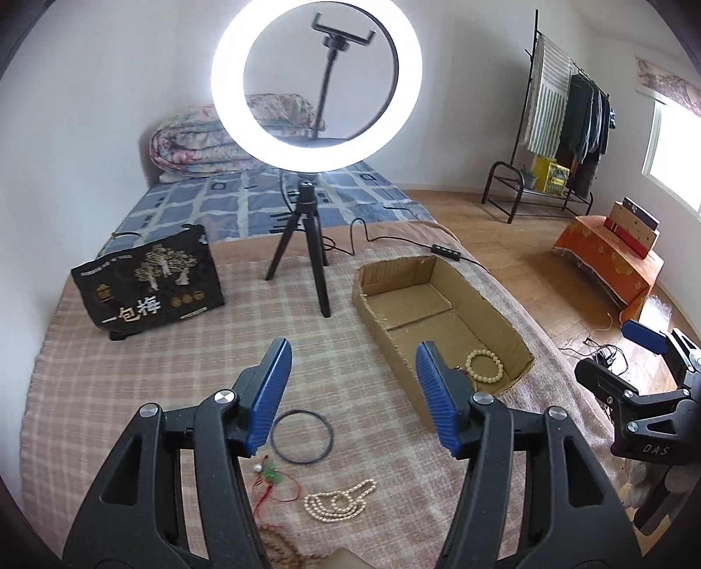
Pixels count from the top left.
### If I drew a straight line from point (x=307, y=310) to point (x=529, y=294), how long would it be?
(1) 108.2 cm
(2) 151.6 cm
(1)

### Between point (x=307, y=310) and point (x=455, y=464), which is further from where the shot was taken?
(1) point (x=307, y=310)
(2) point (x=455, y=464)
(1)

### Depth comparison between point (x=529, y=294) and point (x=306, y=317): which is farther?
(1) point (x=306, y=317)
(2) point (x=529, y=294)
(2)

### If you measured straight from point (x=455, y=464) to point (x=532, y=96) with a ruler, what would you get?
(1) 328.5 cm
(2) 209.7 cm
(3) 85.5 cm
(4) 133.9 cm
(2)

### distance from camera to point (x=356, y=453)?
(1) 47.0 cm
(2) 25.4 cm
(2)

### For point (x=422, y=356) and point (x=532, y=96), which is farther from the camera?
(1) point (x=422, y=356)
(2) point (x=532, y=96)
(2)

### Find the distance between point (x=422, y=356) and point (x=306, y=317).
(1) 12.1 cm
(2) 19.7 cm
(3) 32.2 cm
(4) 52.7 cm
(3)

